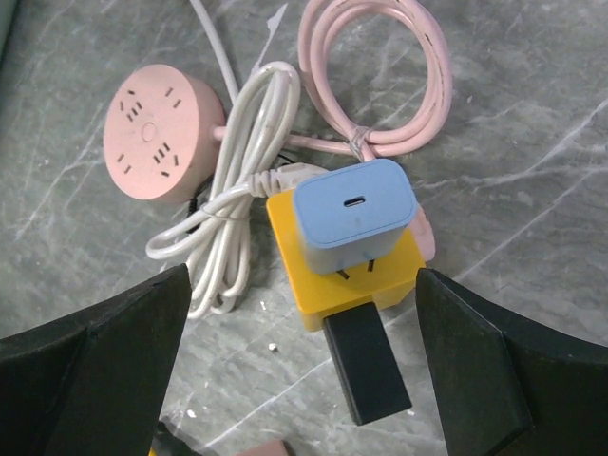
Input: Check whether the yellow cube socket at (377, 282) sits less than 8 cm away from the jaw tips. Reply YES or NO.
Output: YES
